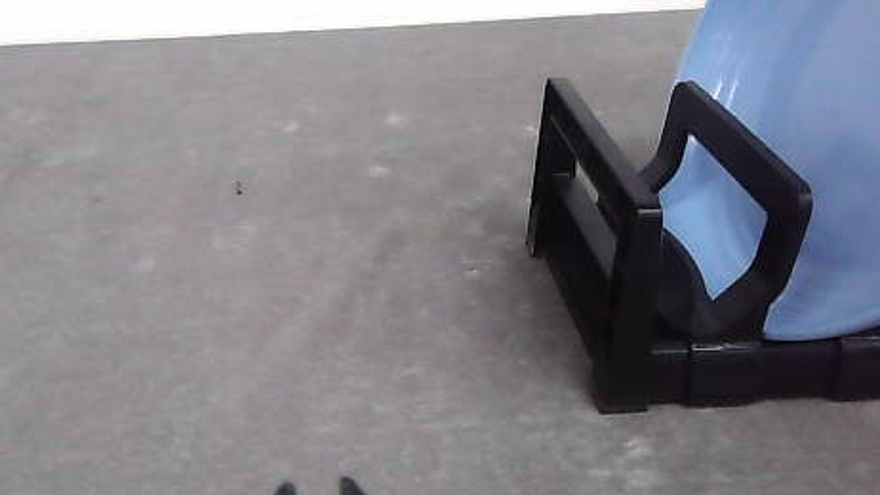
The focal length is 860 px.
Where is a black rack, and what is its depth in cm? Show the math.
Pixel: (663, 341)
Endpoints: (715, 101), (715, 404)
Size in the image = 404 - 101 = 303 px
Real size ≈ 11.6 cm
Distance from the camera = focal length × real size / size in the image = 860 × 11.6 / 303 = 32.9 cm
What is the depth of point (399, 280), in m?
0.387
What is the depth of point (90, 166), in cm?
50.6
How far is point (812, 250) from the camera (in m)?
0.323
